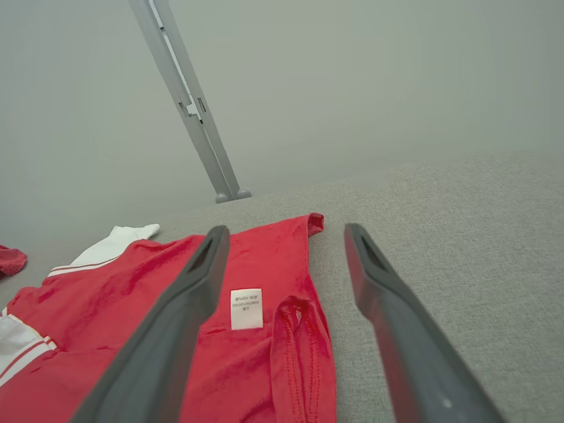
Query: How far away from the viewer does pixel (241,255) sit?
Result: Approx. 34.3 cm
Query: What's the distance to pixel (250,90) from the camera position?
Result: Approx. 68.7 cm
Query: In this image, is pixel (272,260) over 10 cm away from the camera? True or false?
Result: True
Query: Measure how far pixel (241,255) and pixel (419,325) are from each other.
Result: Approx. 28.6 cm
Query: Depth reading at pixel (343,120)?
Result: Approx. 70.8 cm
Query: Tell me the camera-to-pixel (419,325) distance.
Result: Approx. 7.0 cm
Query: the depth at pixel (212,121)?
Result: Approx. 73.6 cm
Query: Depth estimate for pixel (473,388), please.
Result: Approx. 5.6 cm
